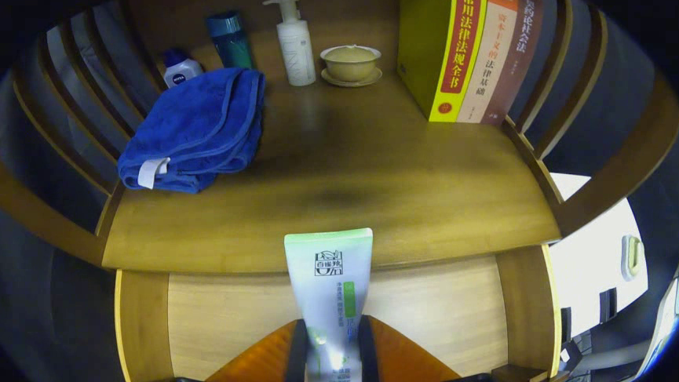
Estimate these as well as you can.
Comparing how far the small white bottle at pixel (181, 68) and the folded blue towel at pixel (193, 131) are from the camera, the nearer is the folded blue towel.
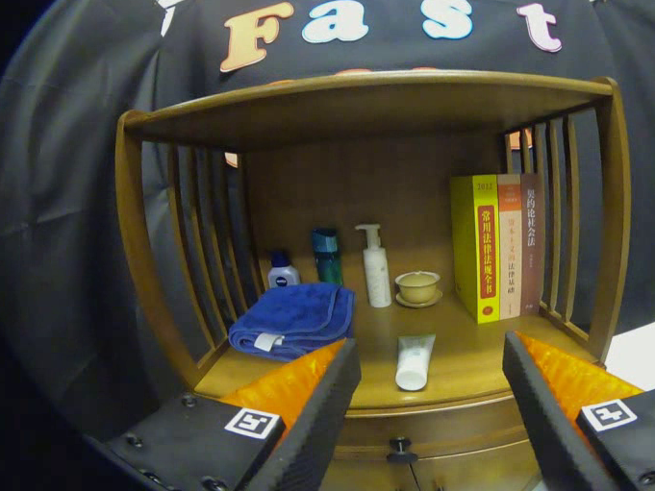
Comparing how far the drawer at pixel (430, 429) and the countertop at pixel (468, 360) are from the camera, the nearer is the drawer.
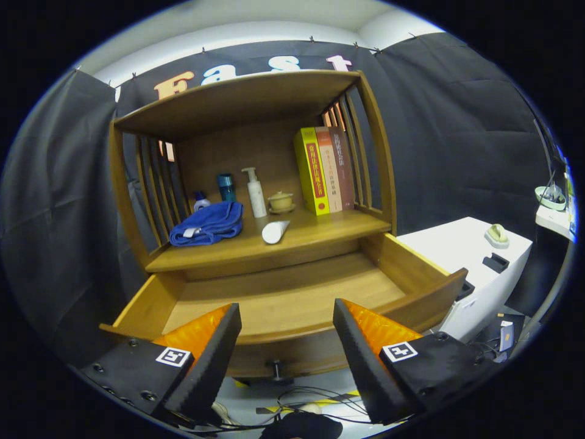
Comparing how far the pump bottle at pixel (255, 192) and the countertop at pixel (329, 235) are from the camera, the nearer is the countertop.
